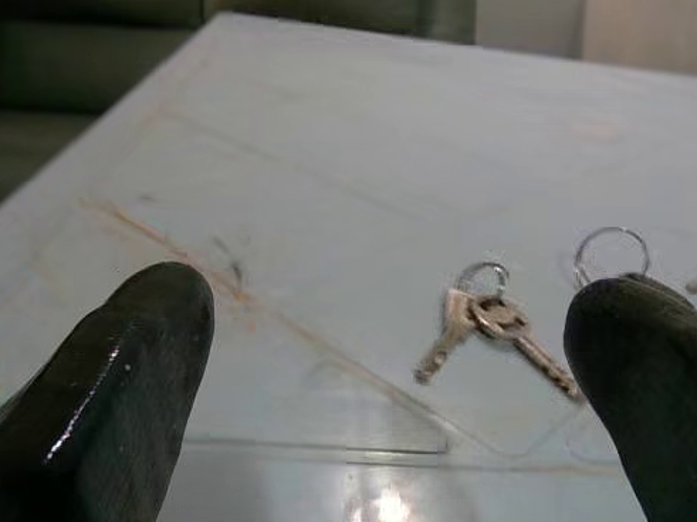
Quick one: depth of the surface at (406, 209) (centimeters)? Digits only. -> 31.1
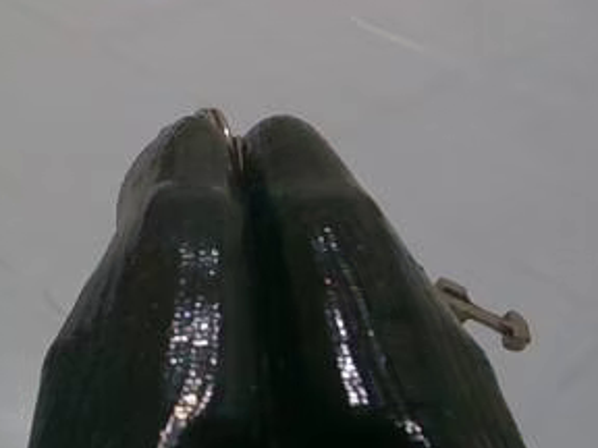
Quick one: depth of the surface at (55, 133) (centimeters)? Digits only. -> 26.4
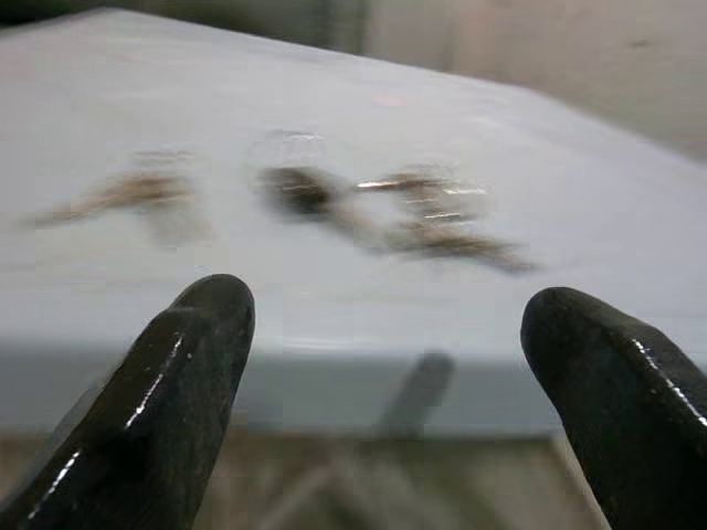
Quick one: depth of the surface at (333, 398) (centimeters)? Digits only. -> 16.3
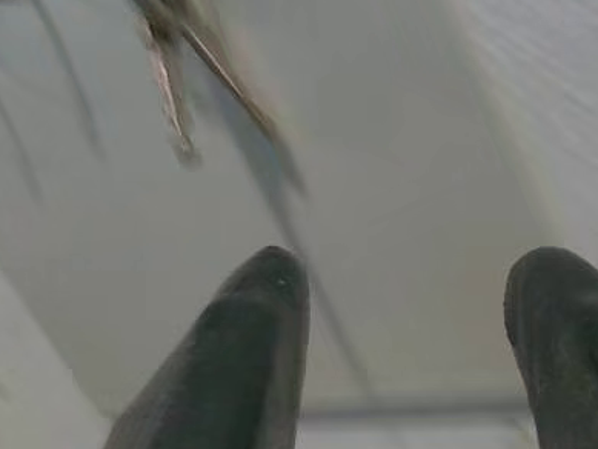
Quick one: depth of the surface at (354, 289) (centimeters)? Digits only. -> 16.8
